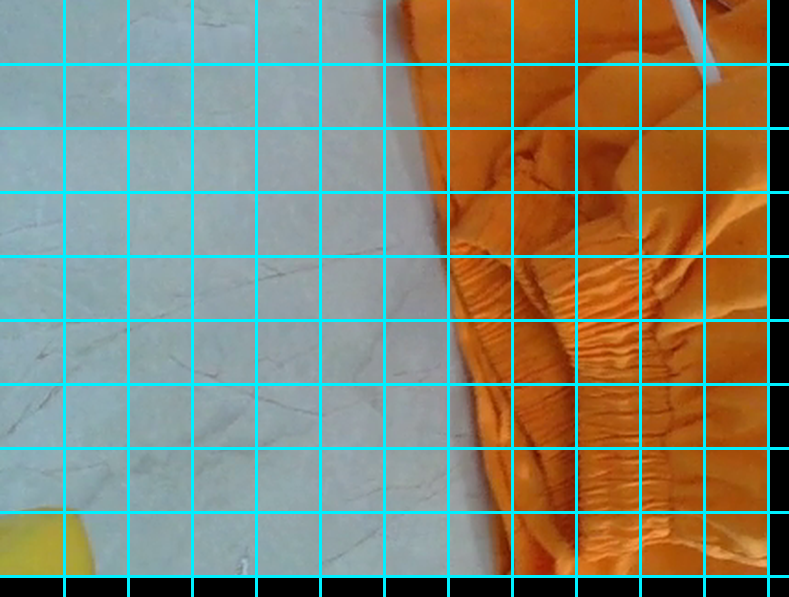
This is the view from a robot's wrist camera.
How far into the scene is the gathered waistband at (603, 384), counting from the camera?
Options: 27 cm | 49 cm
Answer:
27 cm
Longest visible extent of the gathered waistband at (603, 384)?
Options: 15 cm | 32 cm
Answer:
15 cm
